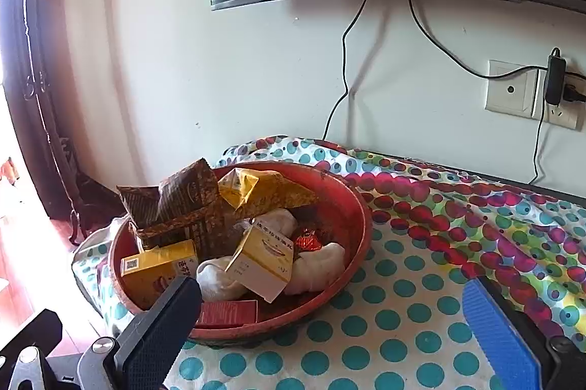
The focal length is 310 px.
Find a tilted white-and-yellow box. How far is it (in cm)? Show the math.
Pixel: (265, 257)
Edges: (239, 244), (289, 278)
Size in pixels = √((289 − 239)² + (278 − 244)²) = 60 px
Actual size ≈ 5.2 cm
Distance = focal length × actual size ÷ size in pixels = 310 × 5.2 ÷ 60 = 26.9 cm
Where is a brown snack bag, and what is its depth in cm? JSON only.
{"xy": [181, 199], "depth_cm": 30.1}
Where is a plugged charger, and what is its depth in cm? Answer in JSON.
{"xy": [556, 88], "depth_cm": 34.7}
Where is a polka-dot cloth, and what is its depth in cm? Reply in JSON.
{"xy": [384, 366], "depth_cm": 22.9}
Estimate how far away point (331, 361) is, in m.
0.237
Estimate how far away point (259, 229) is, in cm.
30.3
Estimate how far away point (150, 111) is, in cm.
94.6
